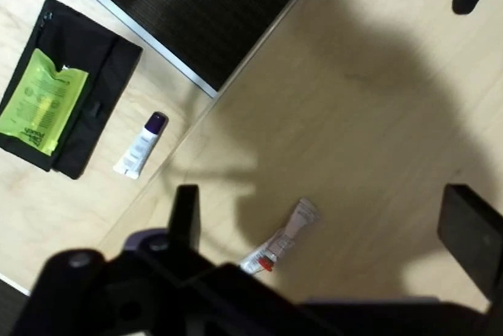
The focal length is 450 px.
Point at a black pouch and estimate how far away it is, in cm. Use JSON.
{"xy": [80, 46], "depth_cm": 45.9}
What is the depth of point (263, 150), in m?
0.438
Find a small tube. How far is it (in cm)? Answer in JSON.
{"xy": [129, 167], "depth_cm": 50.3}
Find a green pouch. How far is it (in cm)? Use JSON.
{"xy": [37, 112], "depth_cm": 46.2}
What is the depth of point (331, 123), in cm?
43.5
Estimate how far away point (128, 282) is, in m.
0.111
